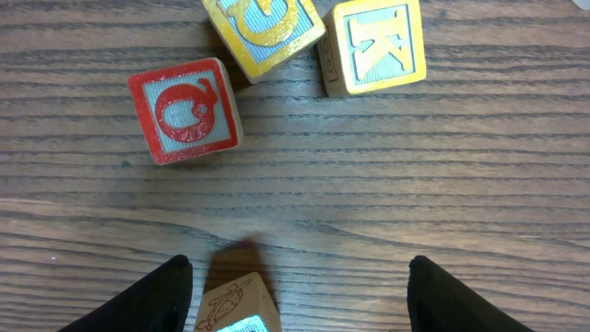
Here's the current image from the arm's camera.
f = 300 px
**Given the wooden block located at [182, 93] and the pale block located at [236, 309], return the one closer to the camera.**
It's the wooden block.

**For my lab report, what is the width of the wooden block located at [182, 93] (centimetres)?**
Roughly 3.1 centimetres.

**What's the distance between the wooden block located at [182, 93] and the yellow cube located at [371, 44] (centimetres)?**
It's about 6.4 centimetres.

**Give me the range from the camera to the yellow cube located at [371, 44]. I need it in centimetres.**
It's about 9.9 centimetres away.

